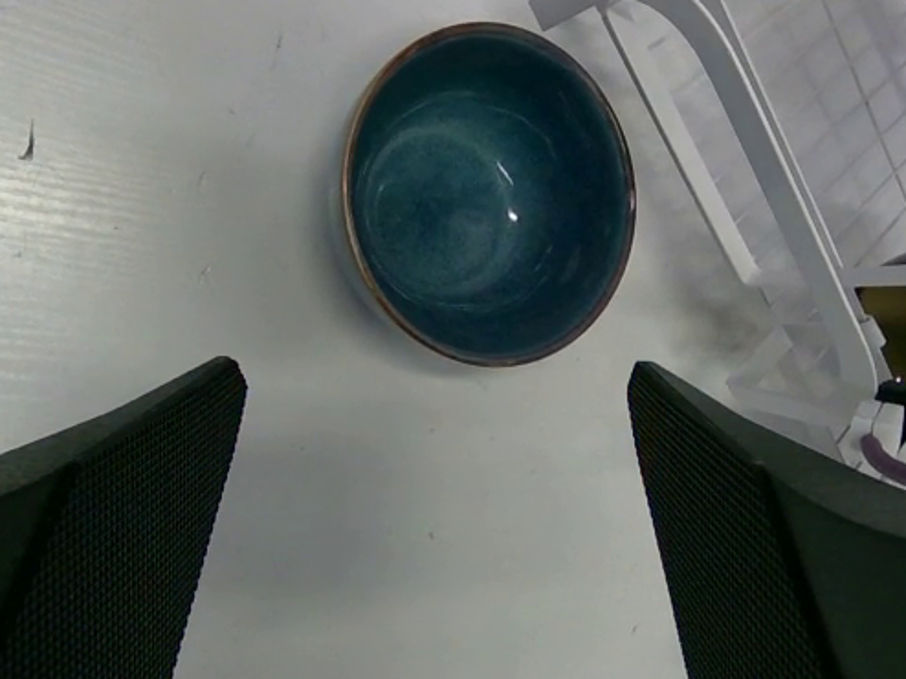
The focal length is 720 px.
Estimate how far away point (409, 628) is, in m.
0.340
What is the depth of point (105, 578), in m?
0.095
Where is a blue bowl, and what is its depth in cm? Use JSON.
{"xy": [490, 182], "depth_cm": 35.6}
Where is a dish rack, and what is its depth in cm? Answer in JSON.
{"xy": [776, 6], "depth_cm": 47.0}
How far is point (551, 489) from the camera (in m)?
0.380
